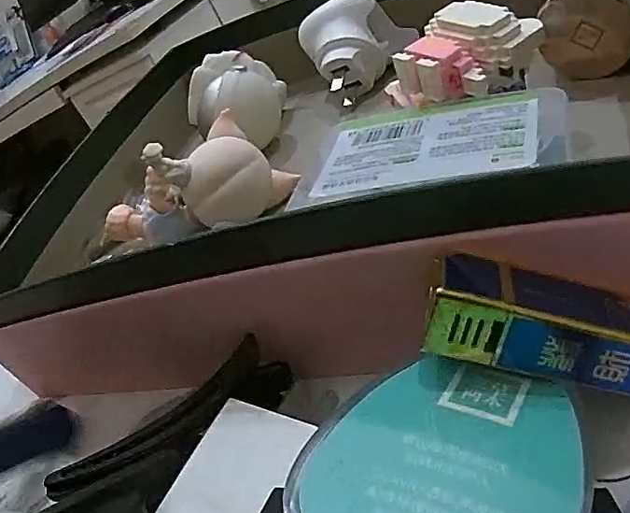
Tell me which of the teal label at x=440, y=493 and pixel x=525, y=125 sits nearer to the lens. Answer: The teal label at x=440, y=493, it seems.
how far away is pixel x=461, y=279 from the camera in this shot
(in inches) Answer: It's about 4.6 inches away.
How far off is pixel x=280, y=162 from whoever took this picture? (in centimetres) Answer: 28.4 centimetres or so.
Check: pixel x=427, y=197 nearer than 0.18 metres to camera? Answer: Yes
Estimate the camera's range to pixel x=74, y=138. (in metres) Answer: Its depth is about 2.087 metres.
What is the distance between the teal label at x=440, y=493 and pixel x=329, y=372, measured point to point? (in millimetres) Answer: Just about 82 millimetres.
